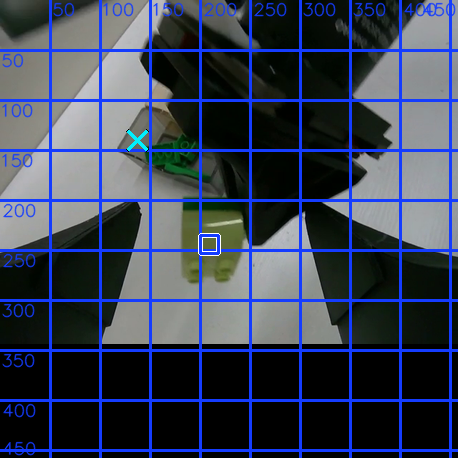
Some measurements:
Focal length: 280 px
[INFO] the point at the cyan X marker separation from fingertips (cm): 32.0
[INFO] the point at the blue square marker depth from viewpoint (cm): 14.8
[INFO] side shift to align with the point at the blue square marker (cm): left 0.6
